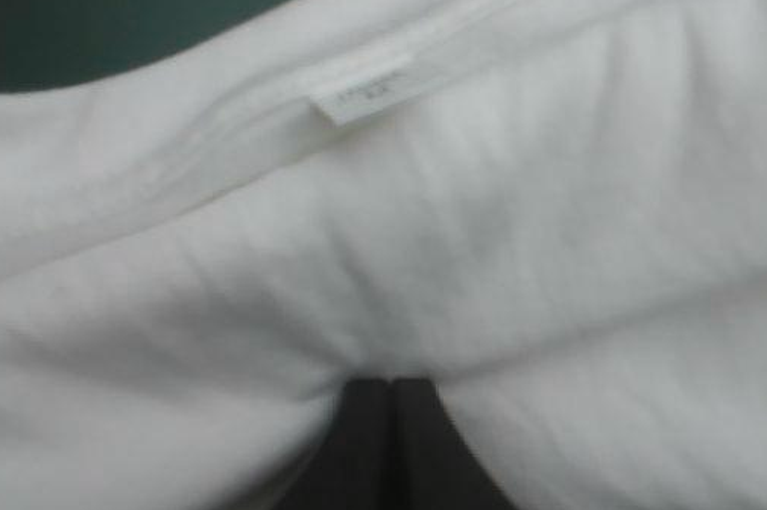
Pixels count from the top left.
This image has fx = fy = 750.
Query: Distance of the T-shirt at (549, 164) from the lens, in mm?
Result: Roughly 123 mm.
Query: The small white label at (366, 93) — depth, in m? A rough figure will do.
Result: Estimated at 0.12 m.
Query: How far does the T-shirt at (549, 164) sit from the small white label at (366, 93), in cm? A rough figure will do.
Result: 3 cm
